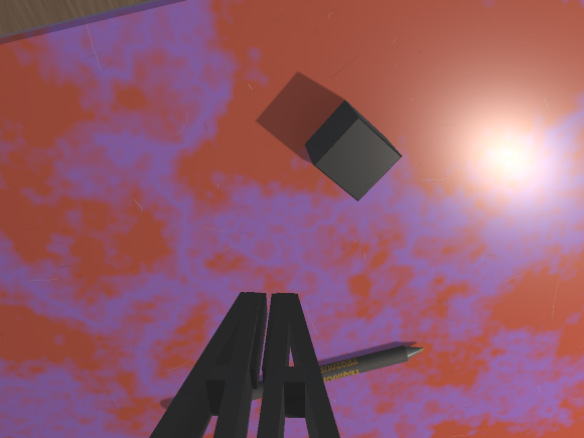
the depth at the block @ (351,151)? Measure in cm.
The block @ (351,151) is at a depth of 19.8 cm.
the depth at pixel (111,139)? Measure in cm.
Pixel (111,139) is at a depth of 21.2 cm.
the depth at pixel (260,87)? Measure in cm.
Pixel (260,87) is at a depth of 20.9 cm.
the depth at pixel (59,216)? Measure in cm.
Pixel (59,216) is at a depth of 22.6 cm.
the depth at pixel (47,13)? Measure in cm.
Pixel (47,13) is at a depth of 93.6 cm.
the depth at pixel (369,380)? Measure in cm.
Pixel (369,380) is at a depth of 29.4 cm.
